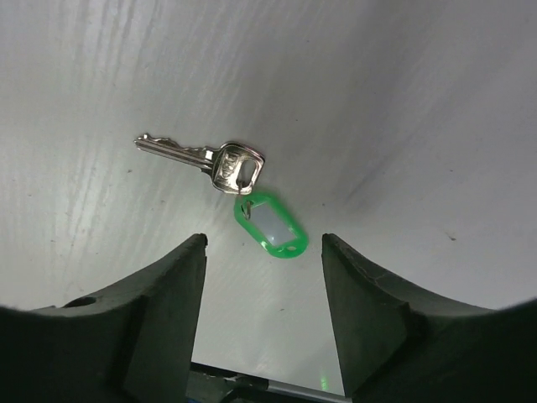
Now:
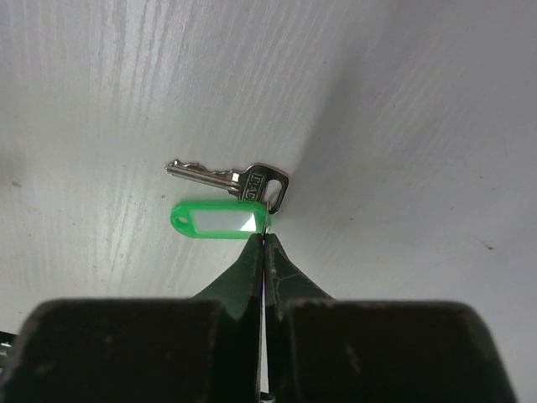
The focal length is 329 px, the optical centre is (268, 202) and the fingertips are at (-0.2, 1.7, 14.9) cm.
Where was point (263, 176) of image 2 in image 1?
[238, 155]
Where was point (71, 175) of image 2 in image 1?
[27, 142]
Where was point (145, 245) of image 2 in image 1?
[109, 221]
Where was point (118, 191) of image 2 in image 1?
[80, 163]
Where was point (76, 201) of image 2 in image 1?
[32, 171]
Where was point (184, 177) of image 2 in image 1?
[154, 152]
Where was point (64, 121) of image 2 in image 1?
[18, 81]
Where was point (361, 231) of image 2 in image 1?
[333, 216]
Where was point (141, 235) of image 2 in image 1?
[105, 211]
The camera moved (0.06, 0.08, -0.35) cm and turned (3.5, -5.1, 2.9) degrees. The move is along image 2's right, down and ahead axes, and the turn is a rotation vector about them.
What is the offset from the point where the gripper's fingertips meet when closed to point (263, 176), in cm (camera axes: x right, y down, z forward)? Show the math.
In image 1: (238, 155)
Lens distortion: small
Corrected for the turn = (238, 155) rotated by (-3.5, 5.1, -2.9) degrees = (266, 176)
Disparity in x = 266 - 263 = 3 px, too small to triangulate
Depth by eye ≈ 14.1 cm
Right of the camera = (x - centre x) * depth / focal length = (263 - 268) * 14.1 / 329 = -0.2 cm
Down from the camera = (y - centre y) * depth / focal length = (176 - 202) * 14.1 / 329 = -1.1 cm
Offset = (right, down, depth) - fingertips = (-0.2, -1.1, 14.1) - (-0.2, 1.7, 14.9) = (0.0, -2.8, -0.8) cm
Would closing now pinch that exact spot? no
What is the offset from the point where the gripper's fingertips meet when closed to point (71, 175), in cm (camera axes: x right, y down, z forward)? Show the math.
In image 1: (27, 142)
Lens distortion: small
Corrected for the turn = (27, 142) rotated by (-3.5, 5.1, -2.9) degrees = (69, 176)
Disparity in x = 69 - 71 = -2 px, too small to triangulate
Depth by eye ≈ 14.8 cm
Right of the camera = (x - centre x) * depth / focal length = (71 - 268) * 14.8 / 329 = -8.9 cm
Down from the camera = (y - centre y) * depth / focal length = (175 - 202) * 14.8 / 329 = -1.2 cm
Offset = (right, down, depth) - fingertips = (-8.9, -1.2, 14.8) - (-0.2, 1.7, 14.9) = (-8.7, -2.9, -0.1) cm
Would closing now pinch that exact spot? no
